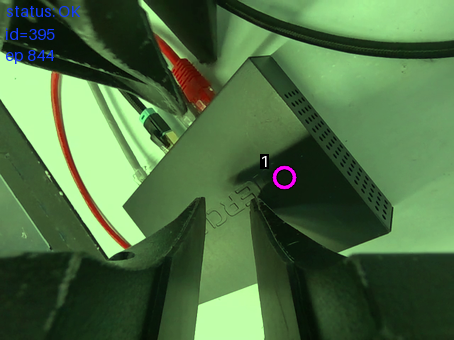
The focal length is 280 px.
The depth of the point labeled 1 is five inches.
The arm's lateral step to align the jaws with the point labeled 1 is one inch to the right.
